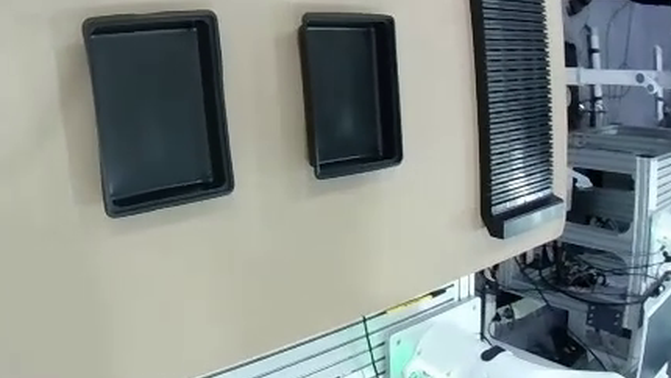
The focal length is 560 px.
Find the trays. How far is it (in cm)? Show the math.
Pixel: (156, 113)
Edges: (149, 15), (171, 206)
Size in pixels = sqrt((171 - 149)^2 + (206 - 15)^2) = 192 px
Real size ≈ 19.1 cm
Depth = focal length * real size / size in pixels = 560 * 19.1 / 192 = 55.7 cm
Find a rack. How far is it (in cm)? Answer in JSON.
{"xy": [517, 77], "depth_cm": 81.7}
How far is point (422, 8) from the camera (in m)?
0.715
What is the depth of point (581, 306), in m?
1.820
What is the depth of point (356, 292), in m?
0.744
